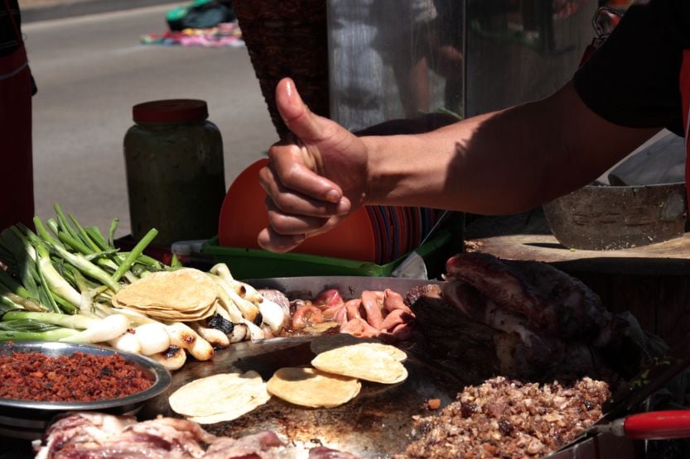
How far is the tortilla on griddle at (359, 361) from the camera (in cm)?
268.9
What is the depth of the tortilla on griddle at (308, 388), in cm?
258.6
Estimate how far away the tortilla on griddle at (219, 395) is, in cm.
258.0
